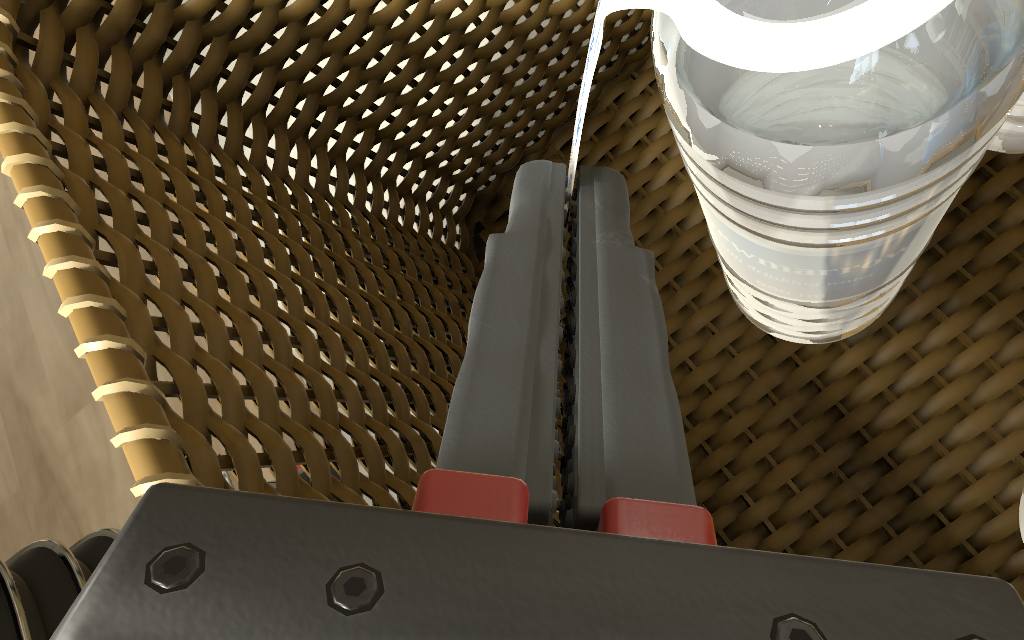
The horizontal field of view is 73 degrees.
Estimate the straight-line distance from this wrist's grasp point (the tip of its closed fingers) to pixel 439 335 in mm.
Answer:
106

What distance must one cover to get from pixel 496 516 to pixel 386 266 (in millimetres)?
213

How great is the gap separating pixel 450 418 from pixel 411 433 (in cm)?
11.1

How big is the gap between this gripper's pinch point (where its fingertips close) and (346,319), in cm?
9.0

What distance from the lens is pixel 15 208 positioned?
195.5 cm

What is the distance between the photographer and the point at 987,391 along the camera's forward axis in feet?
0.824

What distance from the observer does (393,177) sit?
0.300 m

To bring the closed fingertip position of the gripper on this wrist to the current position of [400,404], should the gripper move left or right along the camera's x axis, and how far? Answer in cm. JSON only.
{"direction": "left", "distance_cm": 4.6}

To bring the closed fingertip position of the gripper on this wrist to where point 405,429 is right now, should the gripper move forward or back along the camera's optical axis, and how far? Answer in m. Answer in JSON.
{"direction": "forward", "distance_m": 0.031}

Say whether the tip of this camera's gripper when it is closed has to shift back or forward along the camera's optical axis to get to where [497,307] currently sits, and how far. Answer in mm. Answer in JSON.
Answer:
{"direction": "back", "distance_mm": 56}

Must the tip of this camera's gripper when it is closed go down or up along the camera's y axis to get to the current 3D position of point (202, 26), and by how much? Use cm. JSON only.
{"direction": "up", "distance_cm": 6.6}

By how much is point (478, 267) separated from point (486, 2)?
120 millimetres

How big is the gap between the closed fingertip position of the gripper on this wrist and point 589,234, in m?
0.035

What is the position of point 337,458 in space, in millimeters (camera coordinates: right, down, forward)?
(-43, 34, 168)

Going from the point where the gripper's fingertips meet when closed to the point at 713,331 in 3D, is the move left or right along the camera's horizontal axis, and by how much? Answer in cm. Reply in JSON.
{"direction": "right", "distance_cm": 7.1}

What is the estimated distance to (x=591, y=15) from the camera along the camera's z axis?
34.7 cm

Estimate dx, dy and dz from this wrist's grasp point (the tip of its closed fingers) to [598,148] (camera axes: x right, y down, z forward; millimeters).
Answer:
(27, -51, 160)

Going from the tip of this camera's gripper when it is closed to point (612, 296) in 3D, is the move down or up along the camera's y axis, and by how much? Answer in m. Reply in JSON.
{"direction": "down", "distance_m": 0.026}

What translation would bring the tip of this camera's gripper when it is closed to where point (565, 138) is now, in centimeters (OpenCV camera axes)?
(1.2, -5.8, 16.8)

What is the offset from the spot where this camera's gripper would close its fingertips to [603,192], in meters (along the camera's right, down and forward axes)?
(0.006, 0.002, -0.018)
